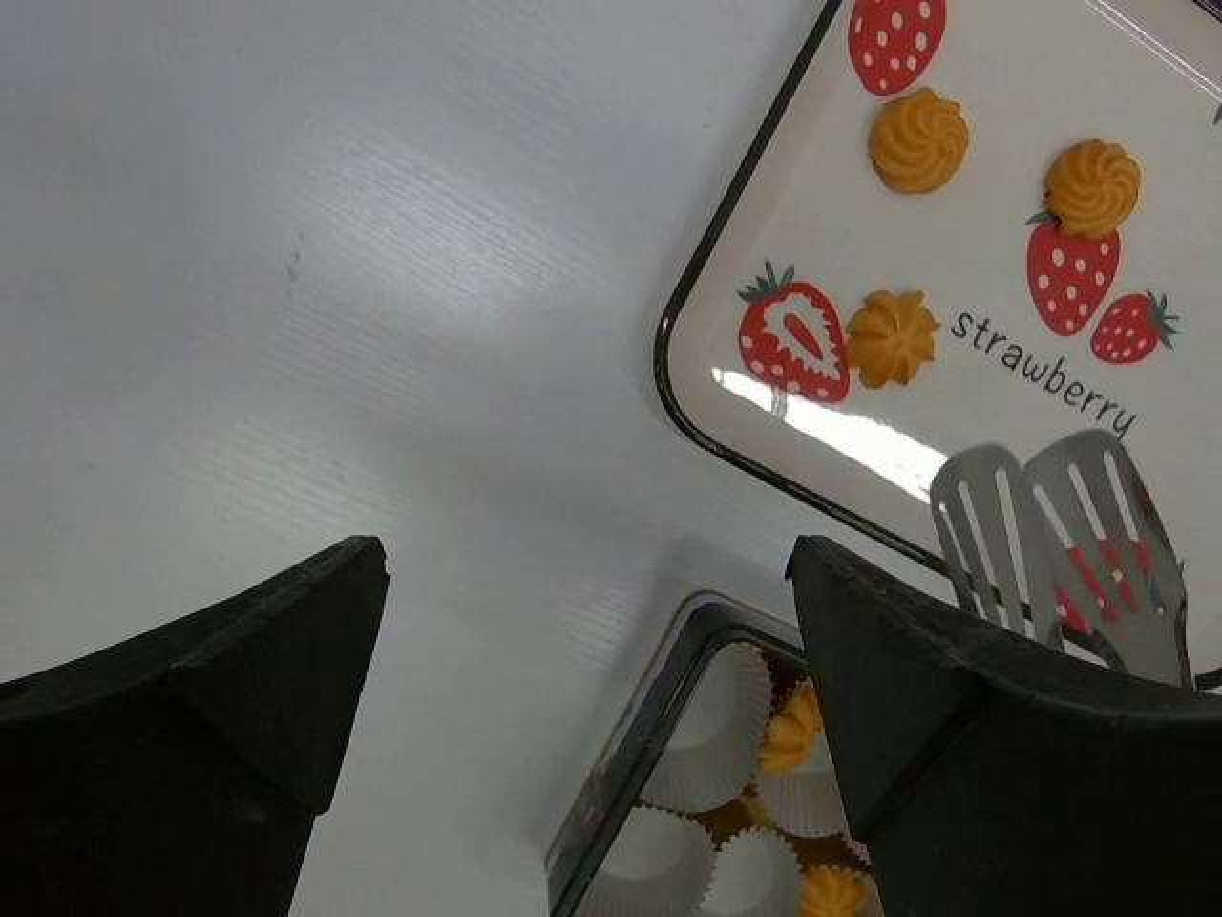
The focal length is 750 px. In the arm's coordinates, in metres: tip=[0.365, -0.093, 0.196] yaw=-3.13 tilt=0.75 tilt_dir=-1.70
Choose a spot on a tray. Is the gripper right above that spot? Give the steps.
Tray: at (1045, 75)
Going straight down, the gripper lands at: (549, 444)
Offset right in the picture ≈ 0.215 m
Offset up in the picture ≈ 0.157 m
Picture right, in the arm's axes = (cos(yaw), sin(yaw)) = (cos(-3.13), sin(-3.13)) = (-1.000, -0.012)
Picture up, in the arm's axes = (-sin(yaw), cos(yaw)) = (0.012, -1.000)
Move = offset right × picture right + offset up × picture up = 0.215 × (-1.000, -0.012) + 0.157 × (0.012, -1.000) = (-0.213, -0.160) m
New position = tip + move = (0.365, -0.093) + (-0.213, -0.160) = (0.152, -0.253) m
Distance to move = √((-0.213)² + (-0.160)²) = 0.266 m
Lined up (within 0.02 m)? 0.266 ≥ 0.02, so no
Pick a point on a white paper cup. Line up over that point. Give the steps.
White paper cup: at (707, 765)
Going straight down, the gripper lands at: (549, 444)
Offset right in the picture ≈ 0.070 m
Offset up in the picture ≈ -0.150 m
Picture right, in the arm's axes = (cos(yaw), sin(yaw)) = (cos(-3.13), sin(-3.13)) = (-1.000, -0.012)
Picture up, in the arm's axes = (-sin(yaw), cos(yaw)) = (0.012, -1.000)
Move = offset right × picture right + offset up × picture up = 0.070 × (-1.000, -0.012) + (-0.150) × (0.012, -1.000) = (-0.072, 0.149) m
New position = tip + move = (0.365, -0.093) + (-0.072, 0.149) = (0.293, 0.056) m
Distance to move = √((-0.072)² + 0.149²) = 0.165 m
Lined up to begin with (within 0.02 m)? 0.165 ≥ 0.02, so no
